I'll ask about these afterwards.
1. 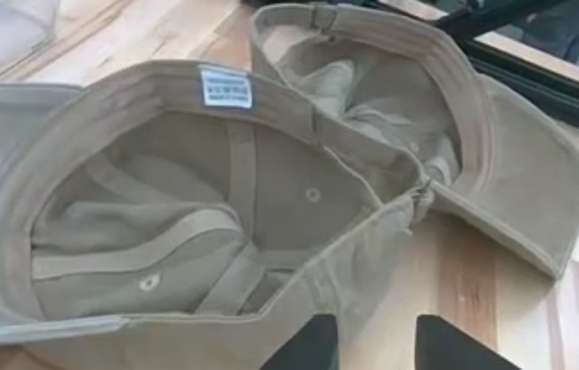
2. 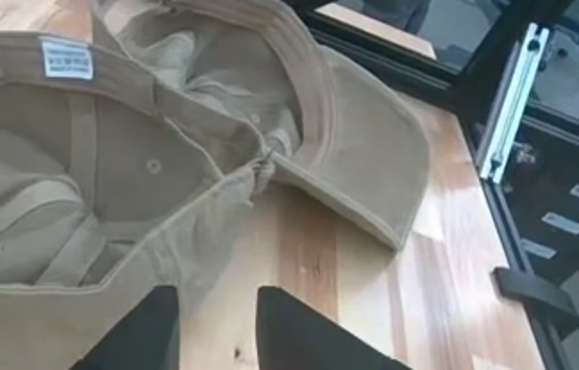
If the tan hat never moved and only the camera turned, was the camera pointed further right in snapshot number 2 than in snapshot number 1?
Yes.

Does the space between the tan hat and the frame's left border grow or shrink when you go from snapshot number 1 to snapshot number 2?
Shrink.

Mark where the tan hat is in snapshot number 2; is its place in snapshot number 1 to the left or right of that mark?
Right.

